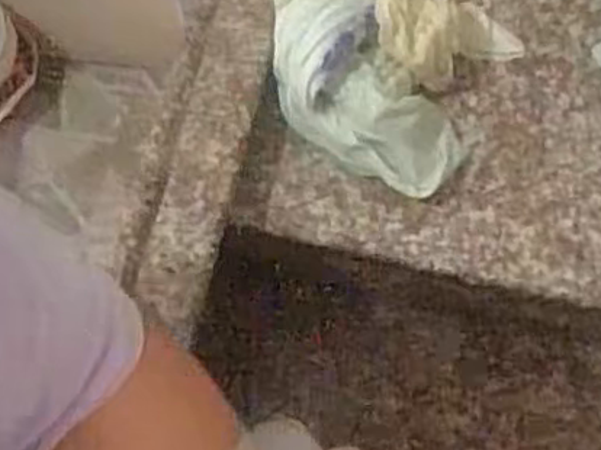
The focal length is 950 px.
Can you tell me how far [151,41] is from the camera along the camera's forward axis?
1458 millimetres

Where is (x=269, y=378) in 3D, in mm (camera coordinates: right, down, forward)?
(-23, 114, 730)

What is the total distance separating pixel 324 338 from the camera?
28.78 inches

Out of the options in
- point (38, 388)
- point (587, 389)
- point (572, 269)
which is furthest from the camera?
point (587, 389)

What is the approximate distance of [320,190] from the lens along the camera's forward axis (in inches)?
24.80

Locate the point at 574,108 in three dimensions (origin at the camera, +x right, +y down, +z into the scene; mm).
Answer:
(194, -83, 665)

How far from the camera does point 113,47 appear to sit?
5.021ft

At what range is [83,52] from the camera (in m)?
1.58

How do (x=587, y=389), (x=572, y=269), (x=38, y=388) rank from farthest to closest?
(x=587, y=389) > (x=572, y=269) > (x=38, y=388)

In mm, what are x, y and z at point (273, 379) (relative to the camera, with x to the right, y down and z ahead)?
(-20, 115, 730)

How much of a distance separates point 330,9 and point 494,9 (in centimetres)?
15.3

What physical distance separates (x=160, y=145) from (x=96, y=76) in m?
1.07

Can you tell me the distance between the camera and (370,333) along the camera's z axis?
733 millimetres

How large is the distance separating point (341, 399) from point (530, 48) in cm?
29.6

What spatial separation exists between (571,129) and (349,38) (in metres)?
0.18

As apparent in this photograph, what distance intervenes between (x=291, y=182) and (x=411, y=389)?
0.20m

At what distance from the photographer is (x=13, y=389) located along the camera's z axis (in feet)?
1.14

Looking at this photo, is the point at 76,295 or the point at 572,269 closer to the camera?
the point at 76,295

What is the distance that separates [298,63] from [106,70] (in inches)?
42.50

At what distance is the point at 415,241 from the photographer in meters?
0.62

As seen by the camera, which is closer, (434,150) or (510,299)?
(434,150)

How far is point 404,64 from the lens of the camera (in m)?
0.61

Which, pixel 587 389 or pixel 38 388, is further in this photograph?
pixel 587 389
